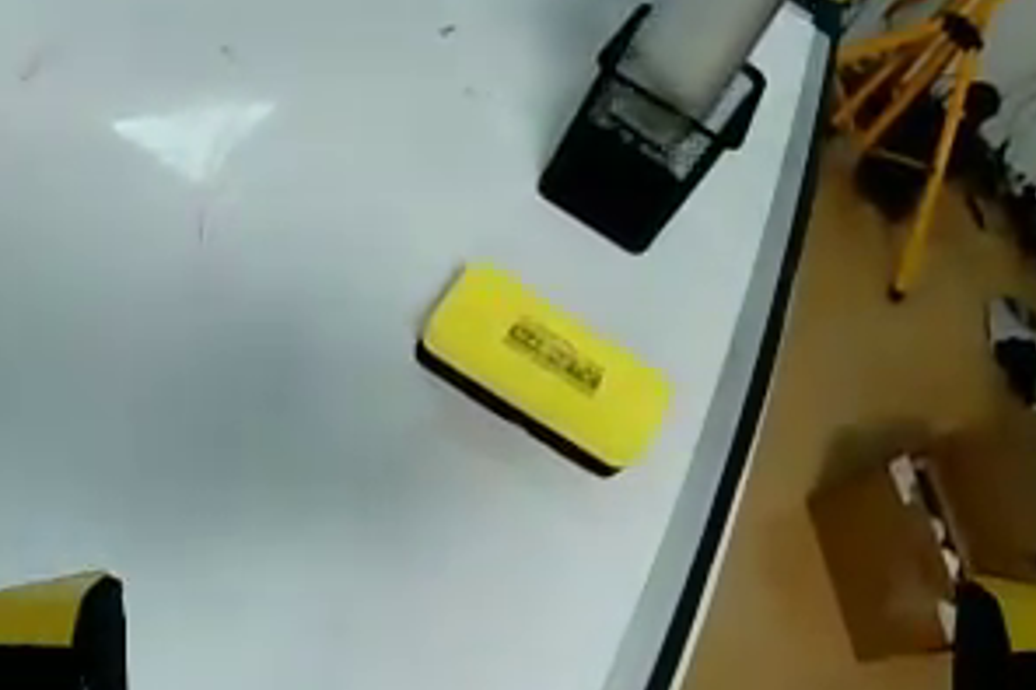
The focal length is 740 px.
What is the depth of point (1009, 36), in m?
2.052
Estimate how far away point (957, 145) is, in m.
2.071
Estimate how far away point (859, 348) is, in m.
1.588
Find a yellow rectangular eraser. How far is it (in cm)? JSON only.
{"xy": [526, 359], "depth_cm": 31.8}
